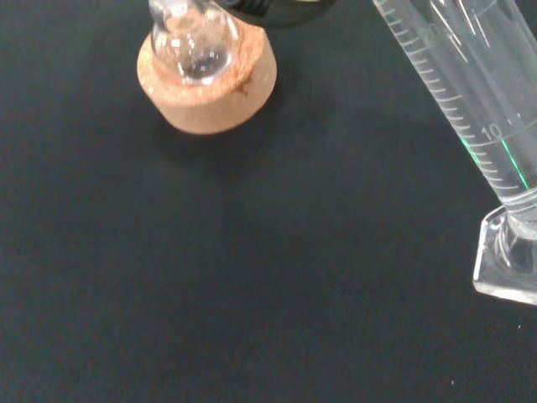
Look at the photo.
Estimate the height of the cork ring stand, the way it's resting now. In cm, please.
3.1 cm
